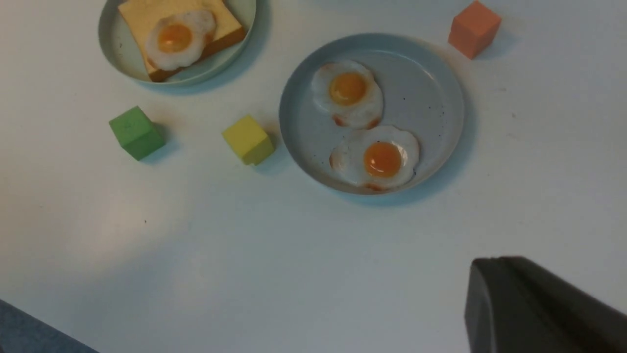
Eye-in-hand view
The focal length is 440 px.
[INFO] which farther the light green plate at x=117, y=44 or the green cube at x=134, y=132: light green plate
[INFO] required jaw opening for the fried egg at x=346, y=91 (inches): 3
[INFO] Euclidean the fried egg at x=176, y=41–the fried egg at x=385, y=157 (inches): 10
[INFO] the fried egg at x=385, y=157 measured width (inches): 3
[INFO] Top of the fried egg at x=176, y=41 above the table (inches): 1
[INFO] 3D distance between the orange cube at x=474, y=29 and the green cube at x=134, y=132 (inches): 14
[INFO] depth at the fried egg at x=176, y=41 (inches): 19
